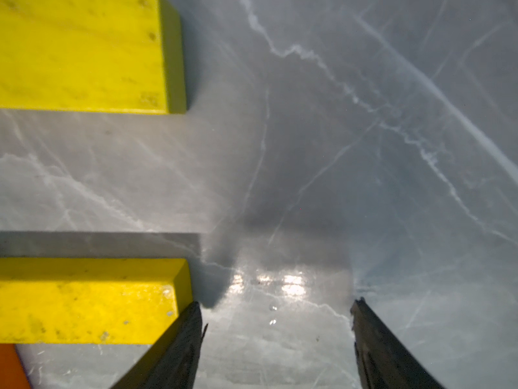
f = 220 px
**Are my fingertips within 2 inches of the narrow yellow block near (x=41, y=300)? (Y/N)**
N

